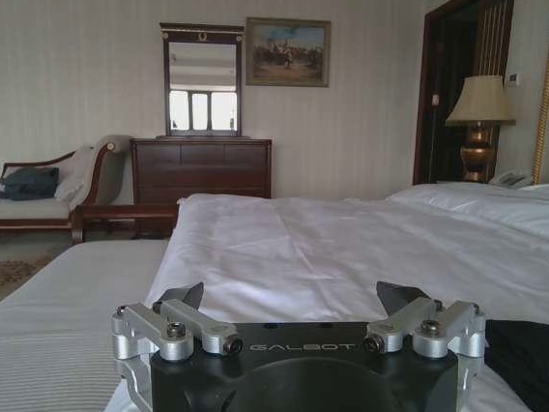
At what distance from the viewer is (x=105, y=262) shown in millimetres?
1346

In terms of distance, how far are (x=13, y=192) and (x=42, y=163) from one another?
1.547 feet

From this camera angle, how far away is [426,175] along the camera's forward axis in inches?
150.55

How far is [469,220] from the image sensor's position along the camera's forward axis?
1329mm

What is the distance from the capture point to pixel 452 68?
3.62 m

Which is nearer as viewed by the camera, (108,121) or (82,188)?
(82,188)

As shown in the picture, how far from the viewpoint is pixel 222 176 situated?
3178 millimetres

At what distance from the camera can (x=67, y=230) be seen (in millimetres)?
2821

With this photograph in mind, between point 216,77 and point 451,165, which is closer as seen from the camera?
point 216,77

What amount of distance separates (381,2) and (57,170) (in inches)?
128.93

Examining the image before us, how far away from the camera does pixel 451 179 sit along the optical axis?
149.46 inches

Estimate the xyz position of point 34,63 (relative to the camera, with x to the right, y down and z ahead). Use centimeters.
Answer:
(-207.0, -122.9, 323.4)

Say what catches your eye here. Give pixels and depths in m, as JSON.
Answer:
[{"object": "clothes", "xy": [534, 366], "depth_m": 0.477}]

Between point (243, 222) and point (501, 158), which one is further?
point (501, 158)

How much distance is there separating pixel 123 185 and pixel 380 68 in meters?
2.66

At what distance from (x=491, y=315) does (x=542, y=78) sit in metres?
2.36

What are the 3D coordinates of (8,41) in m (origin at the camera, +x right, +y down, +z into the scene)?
(-2.256, -1.397, 3.175)

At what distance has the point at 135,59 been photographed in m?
3.35
